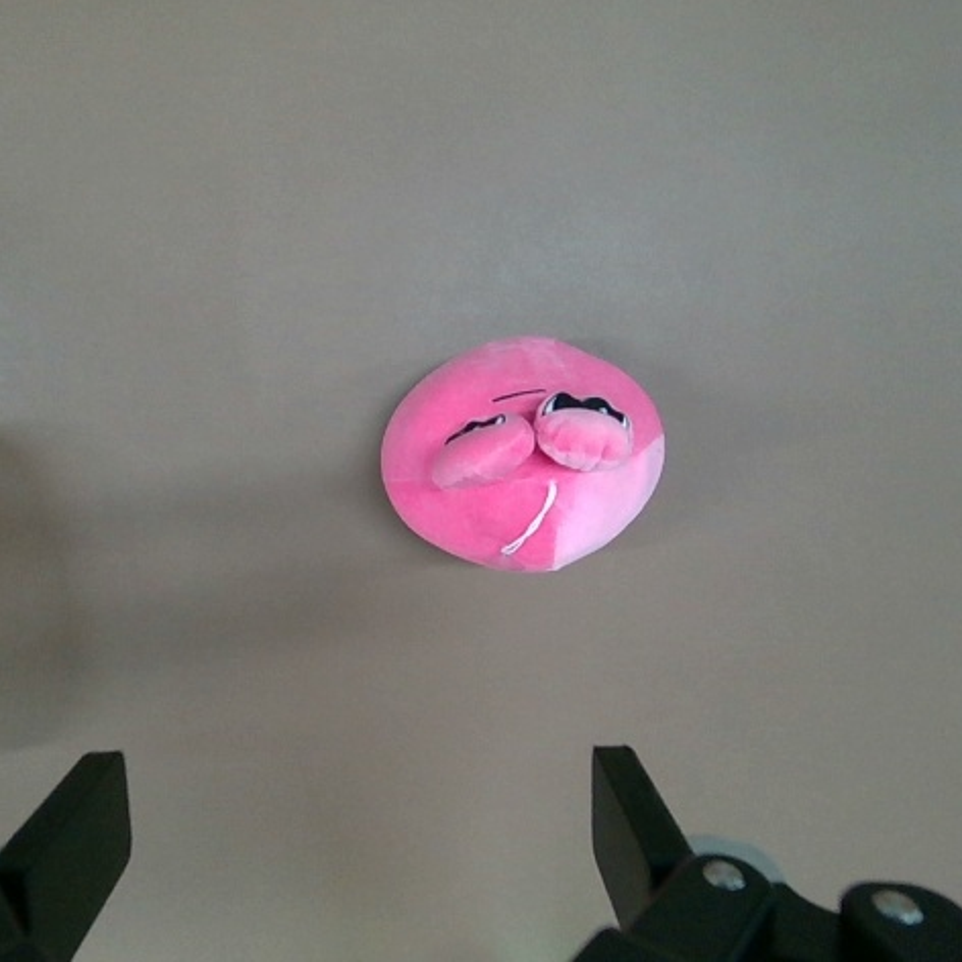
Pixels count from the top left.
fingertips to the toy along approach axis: 27.4cm
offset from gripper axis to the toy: right 7.4cm, up 4.2cm
